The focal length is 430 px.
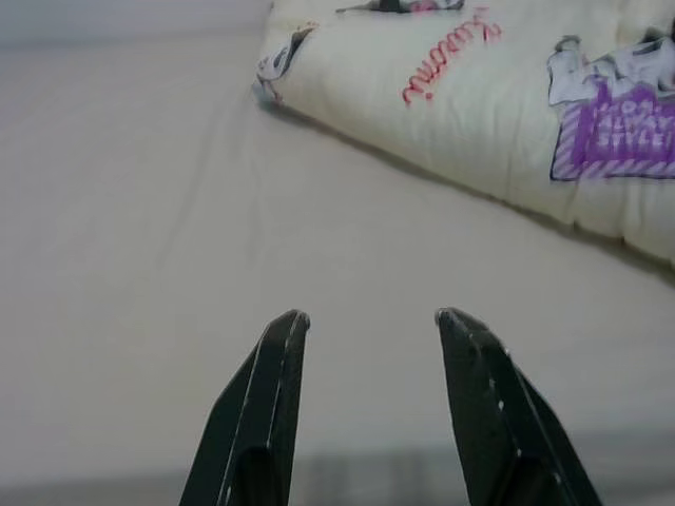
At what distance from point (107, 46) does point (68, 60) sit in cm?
8.2

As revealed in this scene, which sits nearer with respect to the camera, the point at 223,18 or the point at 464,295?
the point at 464,295

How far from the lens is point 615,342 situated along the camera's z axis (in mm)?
304

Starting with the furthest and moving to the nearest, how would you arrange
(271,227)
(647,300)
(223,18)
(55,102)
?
(223,18), (55,102), (271,227), (647,300)

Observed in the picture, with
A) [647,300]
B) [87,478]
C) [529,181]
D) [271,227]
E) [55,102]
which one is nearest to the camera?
[87,478]

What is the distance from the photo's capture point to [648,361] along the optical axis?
0.293 metres

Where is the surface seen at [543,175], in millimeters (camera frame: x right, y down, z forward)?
(171, -66, 361)

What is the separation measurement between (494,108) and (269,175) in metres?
0.247

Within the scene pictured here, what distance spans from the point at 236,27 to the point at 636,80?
0.787 metres

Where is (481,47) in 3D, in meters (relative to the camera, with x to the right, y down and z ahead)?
(0.144, -0.211, 0.436)

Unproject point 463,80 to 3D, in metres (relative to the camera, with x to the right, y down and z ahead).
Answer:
(0.118, -0.167, 0.412)

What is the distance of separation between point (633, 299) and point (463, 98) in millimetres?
225

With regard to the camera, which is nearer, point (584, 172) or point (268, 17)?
point (584, 172)

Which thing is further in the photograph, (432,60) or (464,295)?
(432,60)

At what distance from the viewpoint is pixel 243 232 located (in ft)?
1.391

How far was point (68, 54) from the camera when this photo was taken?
89.2 centimetres

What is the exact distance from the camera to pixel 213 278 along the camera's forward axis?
383 millimetres

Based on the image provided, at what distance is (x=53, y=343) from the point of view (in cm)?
35.2

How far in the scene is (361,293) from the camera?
1.162 ft

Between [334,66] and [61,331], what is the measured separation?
375 millimetres

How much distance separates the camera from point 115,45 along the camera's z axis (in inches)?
35.40

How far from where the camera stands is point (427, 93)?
0.422 metres

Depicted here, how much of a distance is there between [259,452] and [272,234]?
35.9 cm
